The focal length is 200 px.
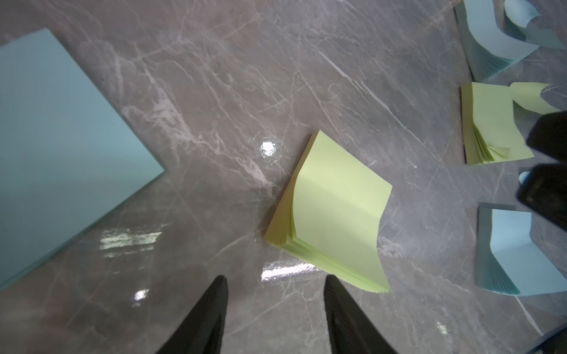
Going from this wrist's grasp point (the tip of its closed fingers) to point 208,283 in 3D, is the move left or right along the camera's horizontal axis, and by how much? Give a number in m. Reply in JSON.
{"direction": "left", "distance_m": 0.040}

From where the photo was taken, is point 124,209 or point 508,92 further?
point 508,92

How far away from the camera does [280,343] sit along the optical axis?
0.431ft

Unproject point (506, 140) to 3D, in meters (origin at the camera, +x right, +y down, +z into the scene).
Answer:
(0.236, -0.032, 0.204)

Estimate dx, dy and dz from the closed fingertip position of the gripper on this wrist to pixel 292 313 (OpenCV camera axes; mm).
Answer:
(10, 39, 39)

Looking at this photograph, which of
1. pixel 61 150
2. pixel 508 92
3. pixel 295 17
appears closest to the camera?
pixel 61 150

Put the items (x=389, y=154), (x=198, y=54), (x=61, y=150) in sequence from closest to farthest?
(x=61, y=150), (x=198, y=54), (x=389, y=154)

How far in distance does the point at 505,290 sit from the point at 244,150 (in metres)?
0.268

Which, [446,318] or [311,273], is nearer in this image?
[311,273]

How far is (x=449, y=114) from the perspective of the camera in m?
0.195

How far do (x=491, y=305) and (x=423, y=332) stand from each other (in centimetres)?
10.7

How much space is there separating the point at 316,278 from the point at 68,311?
13.7cm

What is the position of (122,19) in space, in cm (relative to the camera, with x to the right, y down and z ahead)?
(-8.1, -7.6, 10.4)

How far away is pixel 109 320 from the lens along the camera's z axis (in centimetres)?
10.0

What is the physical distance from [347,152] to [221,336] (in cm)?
12.1

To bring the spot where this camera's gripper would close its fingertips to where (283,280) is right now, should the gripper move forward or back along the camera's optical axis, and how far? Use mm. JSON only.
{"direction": "forward", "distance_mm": 38}

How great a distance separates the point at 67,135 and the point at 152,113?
3.6 cm

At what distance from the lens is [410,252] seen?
6.86 inches

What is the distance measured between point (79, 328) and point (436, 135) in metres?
0.284

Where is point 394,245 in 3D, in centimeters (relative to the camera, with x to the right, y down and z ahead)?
(10.0, 5.7, 16.8)

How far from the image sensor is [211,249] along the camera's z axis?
0.386 ft

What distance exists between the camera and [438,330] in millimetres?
185

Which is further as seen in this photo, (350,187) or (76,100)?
(350,187)

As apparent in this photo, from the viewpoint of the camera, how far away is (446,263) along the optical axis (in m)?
0.190

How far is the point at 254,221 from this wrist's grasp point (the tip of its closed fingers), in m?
0.041

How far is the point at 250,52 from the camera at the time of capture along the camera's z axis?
5.02 inches

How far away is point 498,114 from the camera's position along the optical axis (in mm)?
207
